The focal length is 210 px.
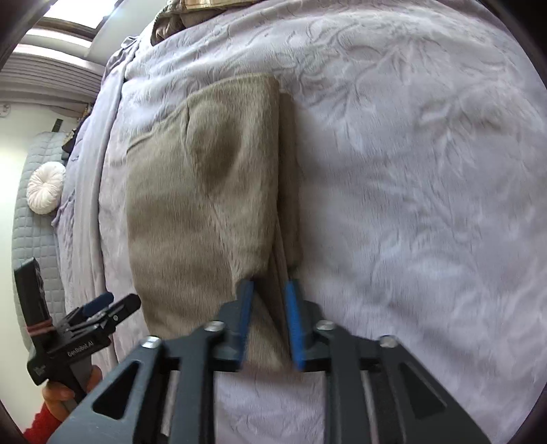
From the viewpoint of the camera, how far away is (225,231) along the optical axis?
157 mm

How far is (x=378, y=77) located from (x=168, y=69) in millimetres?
353

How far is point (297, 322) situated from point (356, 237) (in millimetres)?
76

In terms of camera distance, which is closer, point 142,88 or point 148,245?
point 148,245

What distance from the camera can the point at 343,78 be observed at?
123mm

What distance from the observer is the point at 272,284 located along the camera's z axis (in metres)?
0.143

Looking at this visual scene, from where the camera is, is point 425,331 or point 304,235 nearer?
point 425,331

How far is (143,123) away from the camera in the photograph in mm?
292

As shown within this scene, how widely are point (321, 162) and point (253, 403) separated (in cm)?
22.4

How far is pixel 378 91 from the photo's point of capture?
0.364ft

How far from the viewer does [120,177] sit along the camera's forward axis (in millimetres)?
343

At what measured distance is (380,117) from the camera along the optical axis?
0.375ft

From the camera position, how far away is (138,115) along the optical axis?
31.4 centimetres

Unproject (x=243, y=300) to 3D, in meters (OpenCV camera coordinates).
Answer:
(-0.013, 0.034, 0.101)

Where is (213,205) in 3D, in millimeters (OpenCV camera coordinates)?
(-44, -22, 166)

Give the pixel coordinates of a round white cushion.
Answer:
(45, 187)

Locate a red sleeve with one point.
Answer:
(44,423)

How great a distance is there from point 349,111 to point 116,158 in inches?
18.60

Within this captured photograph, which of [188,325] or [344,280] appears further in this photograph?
[188,325]

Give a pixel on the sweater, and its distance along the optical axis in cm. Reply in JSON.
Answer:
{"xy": [205, 205], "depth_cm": 16.9}
